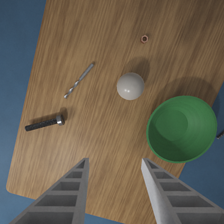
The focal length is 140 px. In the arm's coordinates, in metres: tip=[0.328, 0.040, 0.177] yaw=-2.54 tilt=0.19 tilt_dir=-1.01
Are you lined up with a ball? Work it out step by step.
Ball: pixel (130, 86)
Spot straight below the gripper: (107, 121)
Offset right in the picture: about 0.029 m
Offset up in the picture: about 0.058 m
Picture right, in the arm's axes = (cos(yaw), sin(yaw)) = (cos(-2.54), sin(-2.54)) = (-0.824, -0.566)
Picture up, in the arm's axes = (-sin(yaw), cos(yaw)) = (0.566, -0.824)
Move = offset right * picture right + offset up * picture up = 0.029 * (-0.824, -0.566) + 0.058 * (0.566, -0.824) = (0.009, -0.064) m
Target = tip + move = (0.328, 0.040) + (0.009, -0.064) = (0.337, -0.024) m
Distance to move = sqrt(0.009^2 + (-0.064)^2) = 0.065 m
Lined up (within 0.02 m)? 0.065 >= 0.02, so no
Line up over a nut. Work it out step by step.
Nut: pixel (145, 38)
Spot straight below the gripper: (107, 121)
Offset right in the picture: about 0.057 m
Offset up in the picture: about 0.129 m
Picture right, in the arm's axes = (cos(yaw), sin(yaw)) = (cos(-2.54), sin(-2.54)) = (-0.824, -0.566)
Picture up, in the arm's axes = (-sin(yaw), cos(yaw)) = (0.566, -0.824)
Move = offset right * picture right + offset up * picture up = 0.057 * (-0.824, -0.566) + 0.129 * (0.566, -0.824) = (0.026, -0.139) m
Target = tip + move = (0.328, 0.040) + (0.026, -0.139) = (0.354, -0.099) m
Distance to move = sqrt(0.026^2 + (-0.139)^2) = 0.141 m
Lined up already (within 0.02 m)? 0.141 >= 0.02, so no
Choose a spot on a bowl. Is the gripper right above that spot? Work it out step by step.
Bowl: pixel (181, 129)
Spot straight below the gripper: (107, 121)
Offset right in the picture: about 0.125 m
Offset up in the picture: about -0.014 m
Picture right, in the arm's axes = (cos(yaw), sin(yaw)) = (cos(-2.54), sin(-2.54)) = (-0.824, -0.566)
Picture up, in the arm's axes = (-sin(yaw), cos(yaw)) = (0.566, -0.824)
Move = offset right * picture right + offset up * picture up = 0.125 * (-0.824, -0.566) + (-0.014) * (0.566, -0.824) = (-0.111, -0.059) m
Target = tip + move = (0.328, 0.040) + (-0.111, -0.059) = (0.217, -0.019) m
Distance to move = sqrt((-0.111)^2 + (-0.059)^2) = 0.126 m
Lined up (within 0.02 m)? 0.126 >= 0.02, so no
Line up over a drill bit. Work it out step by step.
Drill bit: pixel (80, 79)
Spot straight below the gripper: (107, 121)
Offset right in the picture: about -0.044 m
Offset up in the picture: about 0.069 m
Picture right, in the arm's axes = (cos(yaw), sin(yaw)) = (cos(-2.54), sin(-2.54)) = (-0.824, -0.566)
Picture up, in the arm's axes = (-sin(yaw), cos(yaw)) = (0.566, -0.824)
Move = offset right * picture right + offset up * picture up = -0.044 * (-0.824, -0.566) + 0.069 * (0.566, -0.824) = (0.075, -0.032) m
Target = tip + move = (0.328, 0.040) + (0.075, -0.032) = (0.403, 0.008) m
Distance to move = sqrt(0.075^2 + (-0.032)^2) = 0.082 m
Lined up already (within 0.02 m)? 0.082 >= 0.02, so no
